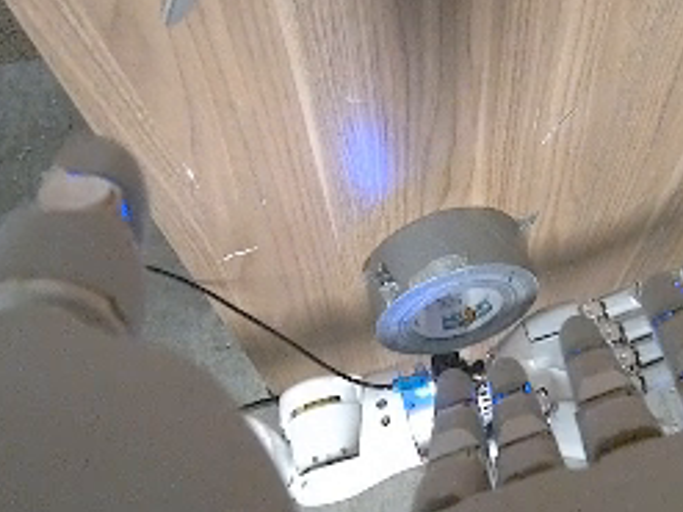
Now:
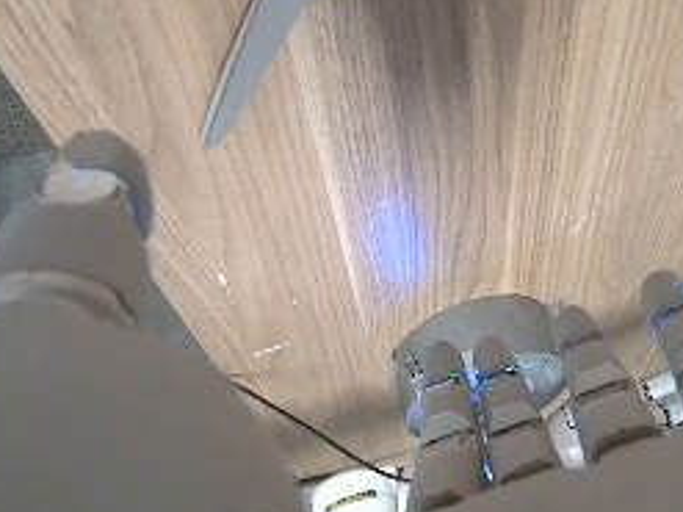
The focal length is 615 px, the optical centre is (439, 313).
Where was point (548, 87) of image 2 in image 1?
out of view
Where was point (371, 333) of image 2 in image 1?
[342, 242]
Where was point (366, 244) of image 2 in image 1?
[336, 144]
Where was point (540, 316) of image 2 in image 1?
[511, 232]
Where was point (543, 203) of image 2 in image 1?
[514, 108]
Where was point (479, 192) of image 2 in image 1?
[450, 92]
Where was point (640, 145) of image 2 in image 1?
[611, 50]
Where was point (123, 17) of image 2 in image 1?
out of view
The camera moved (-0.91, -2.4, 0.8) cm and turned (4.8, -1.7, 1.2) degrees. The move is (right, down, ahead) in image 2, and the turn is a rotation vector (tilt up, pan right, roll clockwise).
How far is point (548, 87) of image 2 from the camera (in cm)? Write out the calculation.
Match in image 1: out of view, so can't triangulate
Depth by eye ≈ 32.0 cm
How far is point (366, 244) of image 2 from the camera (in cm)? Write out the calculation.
Match in image 1: (336, 144)
Lens distortion: small, but non-square pixels can throw off triangulation
Depth by eye ≈ 38.1 cm
